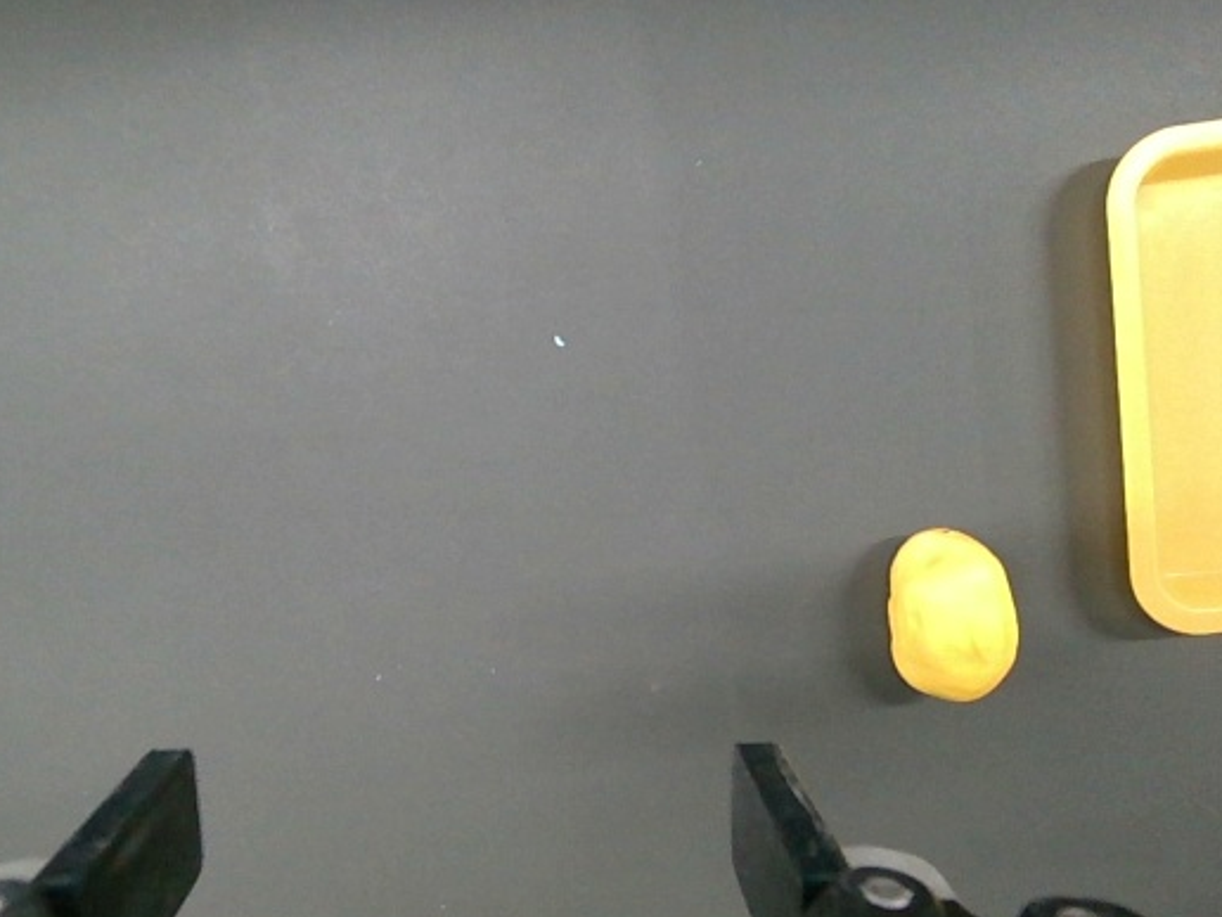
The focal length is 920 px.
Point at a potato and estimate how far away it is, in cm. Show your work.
Position in the image: (955, 614)
Edges: (953, 529), (953, 700)
Size in pixels = 700 - 529 = 171 px
Real size: about 8.9 cm
Depth = focal length * real size / size in pixels = 920 * 8.9 / 171 = 47.9 cm
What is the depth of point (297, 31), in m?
0.505
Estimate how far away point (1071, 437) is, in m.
0.505
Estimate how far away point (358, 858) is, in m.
0.546
